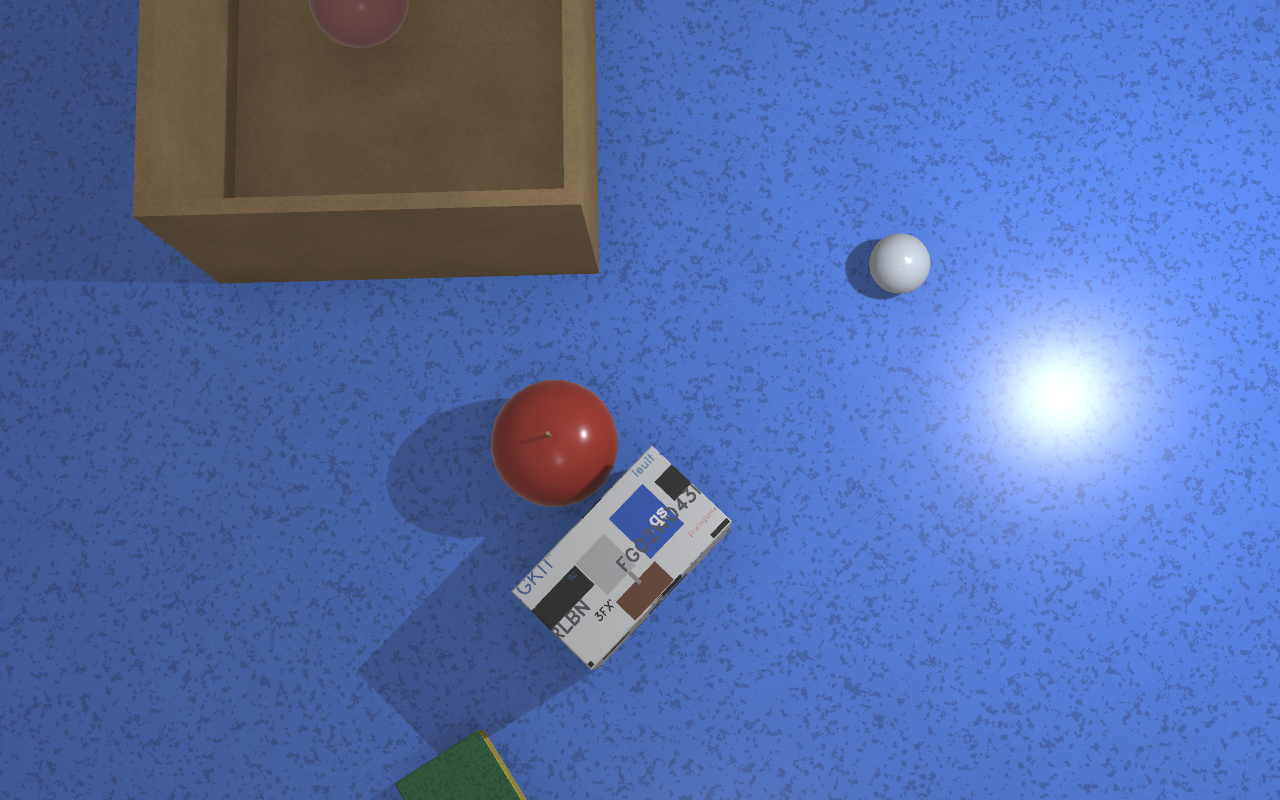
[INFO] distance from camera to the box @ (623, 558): 964 millimeters
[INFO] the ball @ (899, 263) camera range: 1030 millimeters
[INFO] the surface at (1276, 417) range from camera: 1045 millimeters
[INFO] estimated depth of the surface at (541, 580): 964 millimeters
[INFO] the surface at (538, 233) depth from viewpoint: 971 millimeters
